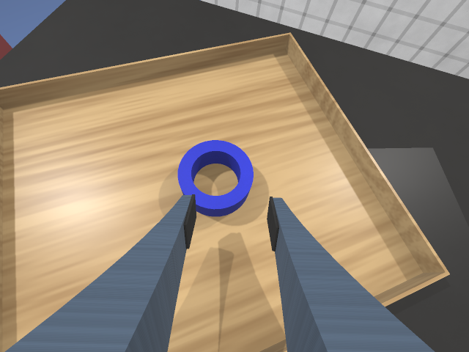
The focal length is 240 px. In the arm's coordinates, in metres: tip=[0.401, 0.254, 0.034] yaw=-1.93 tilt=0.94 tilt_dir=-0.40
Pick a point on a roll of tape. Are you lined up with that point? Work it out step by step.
Roll of tape: at (220, 157)
Where the gripper would land if lowered vertically: (228, 221)
Error right in the picture: about -0.008 m
Error up in the picture: about 0.043 m
Picture right, in the arm's axes = (cos(yaw), sin(yaw)) = (cos(-1.93), sin(-1.93)) = (-0.352, -0.936)
Picture up, in the arm's axes = (-sin(yaw), cos(yaw)) = (0.936, -0.352)
Move = error right * picture right + error up * picture up = -0.008 * (-0.352, -0.936) + 0.043 * (0.936, -0.352) = (0.043, -0.008) m
New position = tip + move = (0.401, 0.254) + (0.043, -0.008) = (0.444, 0.246) m
Length of the move = sqrt(0.043^2 + (-0.008)^2) = 0.044 m
Lined up (within 0.02 m)? 0.044 >= 0.02, so no
